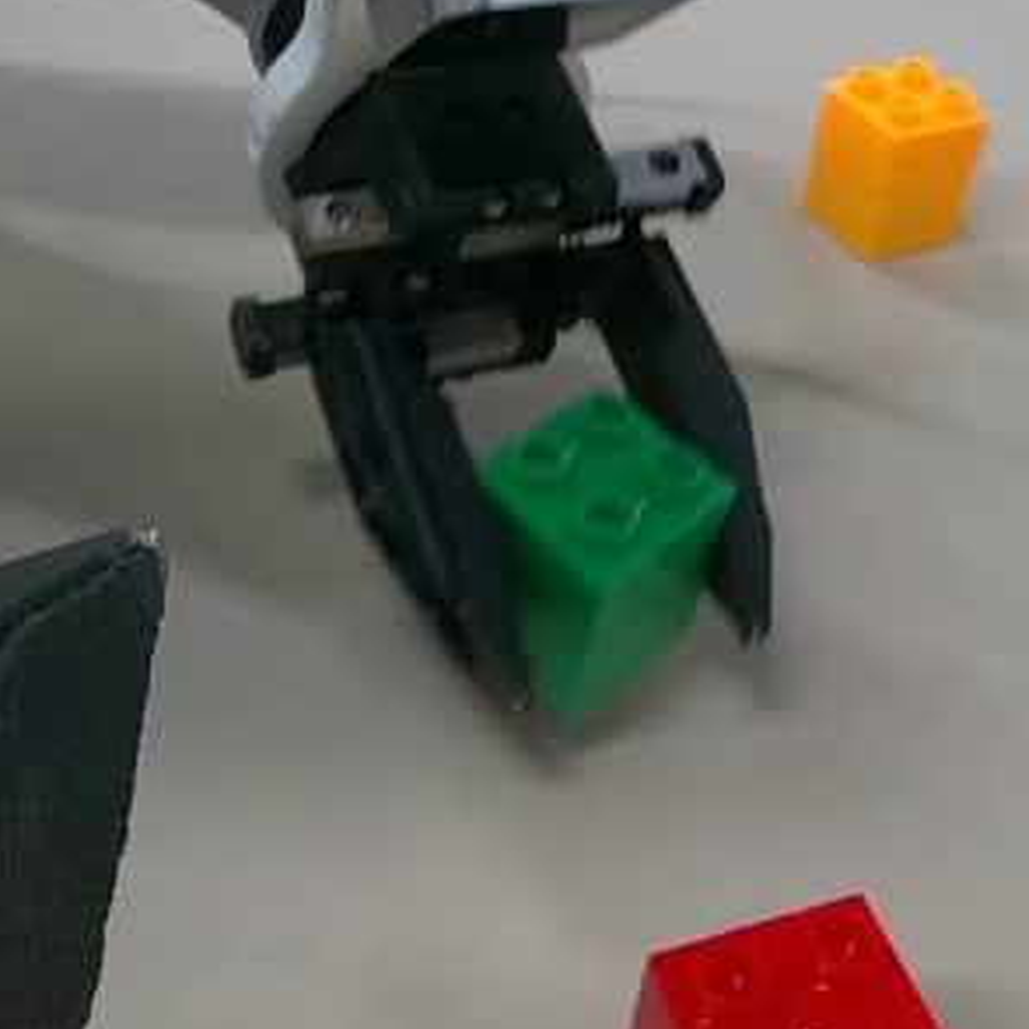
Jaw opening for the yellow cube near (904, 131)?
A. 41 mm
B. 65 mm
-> A
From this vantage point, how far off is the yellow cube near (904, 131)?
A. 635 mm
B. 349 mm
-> B
